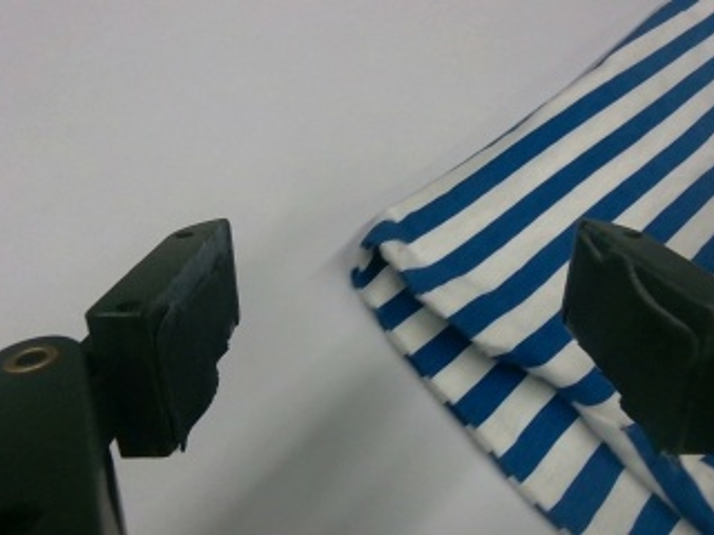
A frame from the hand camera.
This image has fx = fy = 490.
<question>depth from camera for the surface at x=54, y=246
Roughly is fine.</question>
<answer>16 centimeters</answer>
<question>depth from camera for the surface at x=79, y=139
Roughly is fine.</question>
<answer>18 centimeters</answer>
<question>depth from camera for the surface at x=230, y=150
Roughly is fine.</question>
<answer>18 centimeters</answer>
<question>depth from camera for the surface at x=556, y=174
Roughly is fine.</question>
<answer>19 centimeters</answer>
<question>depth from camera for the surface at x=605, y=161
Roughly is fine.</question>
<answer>20 centimeters</answer>
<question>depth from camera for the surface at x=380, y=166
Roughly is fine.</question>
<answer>19 centimeters</answer>
